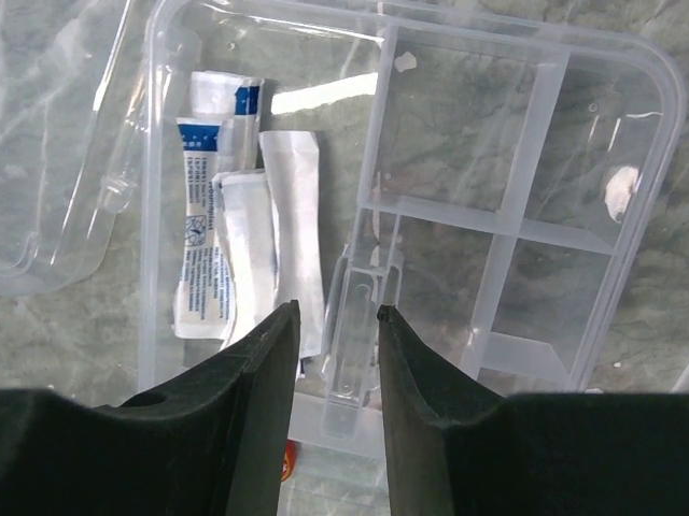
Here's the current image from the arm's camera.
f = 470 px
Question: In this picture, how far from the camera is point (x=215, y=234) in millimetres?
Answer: 169

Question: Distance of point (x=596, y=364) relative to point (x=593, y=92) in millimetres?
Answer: 99

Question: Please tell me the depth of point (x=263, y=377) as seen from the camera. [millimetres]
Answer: 92

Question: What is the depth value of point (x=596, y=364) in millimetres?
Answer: 175

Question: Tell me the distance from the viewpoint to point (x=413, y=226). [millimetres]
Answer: 170

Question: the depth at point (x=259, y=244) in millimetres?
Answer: 161

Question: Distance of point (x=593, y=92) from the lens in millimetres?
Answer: 149

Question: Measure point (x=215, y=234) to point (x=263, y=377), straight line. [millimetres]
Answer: 88

